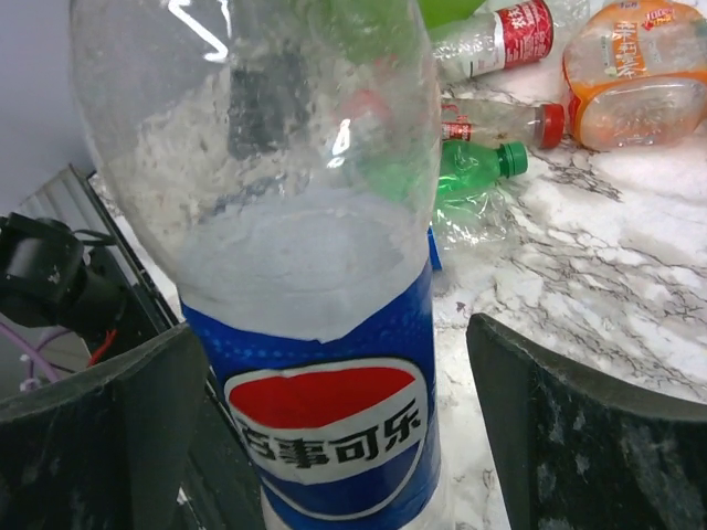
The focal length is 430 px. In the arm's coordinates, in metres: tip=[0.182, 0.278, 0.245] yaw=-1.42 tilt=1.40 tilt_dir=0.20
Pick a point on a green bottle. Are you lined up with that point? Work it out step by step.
Green bottle: at (470, 168)
Spot straight below the gripper: (430, 431)
Gap right in the picture ≈ 0.063 m
Gap up in the picture ≈ 0.206 m
Picture right, in the arm's axes = (cos(yaw), sin(yaw)) = (cos(-1.42), sin(-1.42)) = (0.150, -0.989)
Picture up, in the arm's axes = (-sin(yaw), cos(yaw)) = (0.989, 0.150)
Move = gap right * picture right + gap up * picture up = 0.063 * (0.150, -0.989) + 0.206 * (0.989, 0.150) = (0.213, -0.031) m
Goal = tip + move = (0.182, 0.278) + (0.213, -0.031) = (0.395, 0.247) m
Length of the move = sqrt(0.213^2 + (-0.031)^2) = 0.215 m
Lined up (within 0.02 m)? 0.215 >= 0.02, so no
